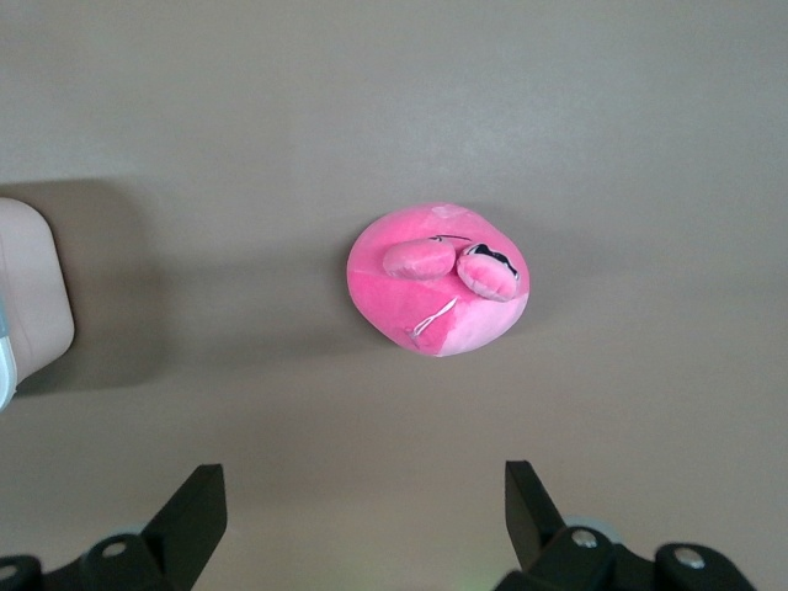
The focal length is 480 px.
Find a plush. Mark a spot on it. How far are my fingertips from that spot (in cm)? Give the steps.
Where the fingertips would meet: at (365, 471), depth ≈ 16.4 cm
Plush: at (438, 280), depth ≈ 41.8 cm
Forward = object depth - fingertip depth = 41.8 - 16.4 = 25.4 cm
Right of the fingertips ≈ 4.7 cm
Down from the fingertips ≈ -7.5 cm
Straight-line distance = sqrt(forward^2 + right^2 + down^2) = sqrt(25.4^2 + 4.7^2 + (-7.5)^2) = 26.9 cm
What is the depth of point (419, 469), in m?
0.63
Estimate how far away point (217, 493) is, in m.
0.14
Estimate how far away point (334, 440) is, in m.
0.62
